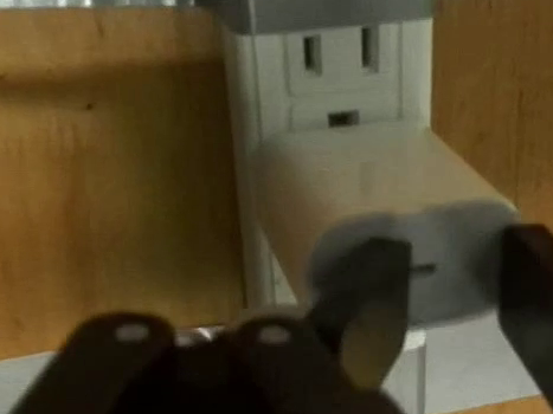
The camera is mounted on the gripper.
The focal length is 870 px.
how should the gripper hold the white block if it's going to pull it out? grip it firmly by the sides of its body and pull straight out.
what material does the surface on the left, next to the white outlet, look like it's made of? wood
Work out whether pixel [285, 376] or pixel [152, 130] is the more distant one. pixel [152, 130]
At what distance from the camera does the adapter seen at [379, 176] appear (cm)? 17.6
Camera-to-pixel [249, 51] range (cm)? 18.6
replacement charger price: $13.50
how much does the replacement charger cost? the replacement charger costs $13.50.
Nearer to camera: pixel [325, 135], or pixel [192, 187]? pixel [325, 135]
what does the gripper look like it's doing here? it seems to be plugging in or unplugging a white charger at a wall outlet.
